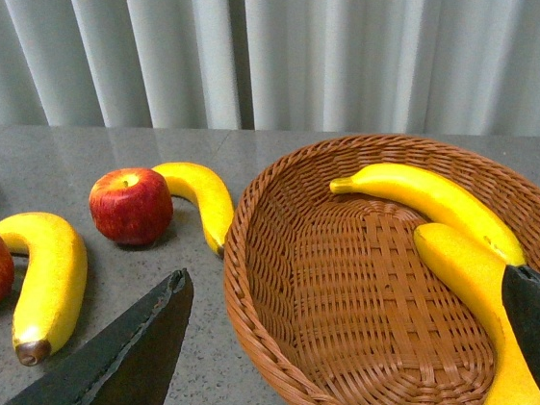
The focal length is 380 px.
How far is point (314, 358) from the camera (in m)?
0.249
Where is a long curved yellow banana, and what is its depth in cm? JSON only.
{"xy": [46, 314], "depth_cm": 25.3}
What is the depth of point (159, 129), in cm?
63.2
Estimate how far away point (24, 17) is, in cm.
57.2
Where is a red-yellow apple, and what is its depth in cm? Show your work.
Pixel: (129, 200)
Edge pixels: (130, 167), (130, 244)
Apparent span = 244 - 167 = 77 px
Real span ~ 7.3 cm
Depth = focal length * real span / apparent span = 380 * 7.3 / 77 = 36.0 cm
